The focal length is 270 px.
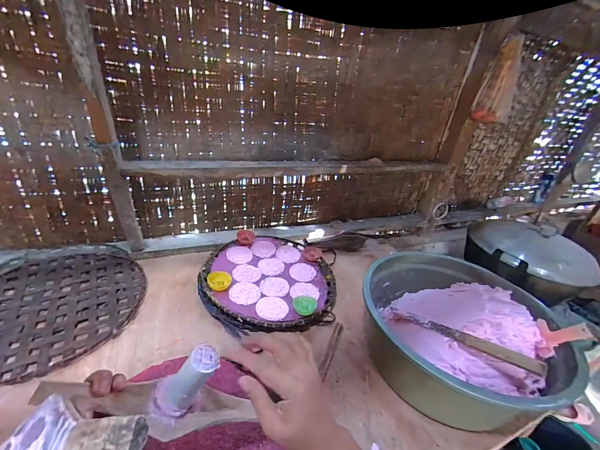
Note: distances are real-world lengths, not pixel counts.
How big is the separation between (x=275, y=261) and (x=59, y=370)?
541mm

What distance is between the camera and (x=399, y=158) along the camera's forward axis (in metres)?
1.229

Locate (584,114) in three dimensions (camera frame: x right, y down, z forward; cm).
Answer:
(144.1, -55.8, 137.5)

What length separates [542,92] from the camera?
1.188 meters

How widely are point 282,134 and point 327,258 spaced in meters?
0.477

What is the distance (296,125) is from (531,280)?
3.552 feet

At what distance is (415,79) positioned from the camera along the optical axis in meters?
1.036

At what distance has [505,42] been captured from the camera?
0.916 metres

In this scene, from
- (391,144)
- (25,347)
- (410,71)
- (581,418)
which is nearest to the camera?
(25,347)

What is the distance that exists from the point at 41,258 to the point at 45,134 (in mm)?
347

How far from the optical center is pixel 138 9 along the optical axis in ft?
2.372

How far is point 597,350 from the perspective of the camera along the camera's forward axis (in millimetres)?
1177

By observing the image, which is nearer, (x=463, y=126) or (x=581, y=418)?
(x=463, y=126)

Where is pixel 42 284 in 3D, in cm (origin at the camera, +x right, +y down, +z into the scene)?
(-65.7, 15.3, 69.2)

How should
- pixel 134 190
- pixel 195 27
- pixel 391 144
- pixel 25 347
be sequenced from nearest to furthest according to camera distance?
1. pixel 25 347
2. pixel 195 27
3. pixel 134 190
4. pixel 391 144

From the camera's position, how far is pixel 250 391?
0.924ft

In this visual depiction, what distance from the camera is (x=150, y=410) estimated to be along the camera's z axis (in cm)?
31.9

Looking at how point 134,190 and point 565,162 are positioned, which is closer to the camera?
point 134,190

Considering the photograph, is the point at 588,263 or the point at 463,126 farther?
the point at 463,126

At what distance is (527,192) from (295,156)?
1479 millimetres

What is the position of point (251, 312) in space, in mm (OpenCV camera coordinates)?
(-118, 213, 656)

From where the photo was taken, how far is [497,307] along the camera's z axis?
531mm

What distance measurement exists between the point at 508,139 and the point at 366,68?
33.13 inches
